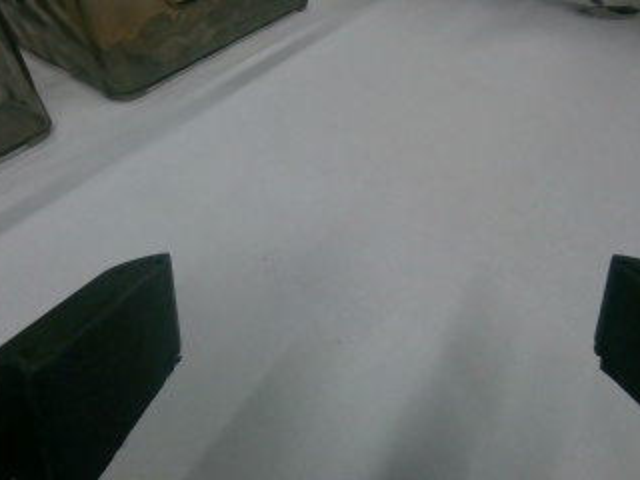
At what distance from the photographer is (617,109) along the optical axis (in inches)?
9.45

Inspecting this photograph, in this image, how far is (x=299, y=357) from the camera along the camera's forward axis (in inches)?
5.19

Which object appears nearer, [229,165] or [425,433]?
[425,433]

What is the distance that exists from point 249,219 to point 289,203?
1.7 centimetres

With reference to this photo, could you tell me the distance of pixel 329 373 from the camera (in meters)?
0.129

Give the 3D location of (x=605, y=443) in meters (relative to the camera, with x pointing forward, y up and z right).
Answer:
(0.121, -0.060, 0.084)

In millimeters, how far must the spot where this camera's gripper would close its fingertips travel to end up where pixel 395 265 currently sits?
45

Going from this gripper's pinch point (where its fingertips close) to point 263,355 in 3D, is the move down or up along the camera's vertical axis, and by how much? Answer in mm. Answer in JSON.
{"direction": "down", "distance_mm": 27}

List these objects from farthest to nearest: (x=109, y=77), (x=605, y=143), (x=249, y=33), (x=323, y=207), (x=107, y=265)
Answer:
(x=249, y=33) → (x=605, y=143) → (x=109, y=77) → (x=323, y=207) → (x=107, y=265)

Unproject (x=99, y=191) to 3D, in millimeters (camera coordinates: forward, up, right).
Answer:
(167, 18, -82)

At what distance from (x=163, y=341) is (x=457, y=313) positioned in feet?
0.328

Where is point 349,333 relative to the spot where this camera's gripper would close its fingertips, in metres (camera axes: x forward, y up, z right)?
(0.025, -0.022, -0.007)

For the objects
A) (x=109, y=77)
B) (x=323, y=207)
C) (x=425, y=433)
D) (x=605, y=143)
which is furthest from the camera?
(x=605, y=143)

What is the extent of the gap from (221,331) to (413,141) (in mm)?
125

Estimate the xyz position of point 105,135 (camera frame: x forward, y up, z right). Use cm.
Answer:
(18.7, 4.4, -9.0)

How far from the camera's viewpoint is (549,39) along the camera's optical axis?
0.949 ft

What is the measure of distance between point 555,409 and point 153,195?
156 mm

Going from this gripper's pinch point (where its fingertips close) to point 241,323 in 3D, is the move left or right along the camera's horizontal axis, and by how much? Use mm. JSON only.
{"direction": "left", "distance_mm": 41}

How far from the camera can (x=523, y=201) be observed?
18.3 cm

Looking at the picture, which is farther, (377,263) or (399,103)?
(399,103)

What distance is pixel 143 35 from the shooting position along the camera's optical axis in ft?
0.622

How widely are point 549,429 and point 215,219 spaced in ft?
0.426

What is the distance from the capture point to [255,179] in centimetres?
17.8

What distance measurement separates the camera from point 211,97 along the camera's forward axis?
210mm

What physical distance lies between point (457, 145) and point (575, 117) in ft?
0.270

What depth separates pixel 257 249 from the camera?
0.512 ft
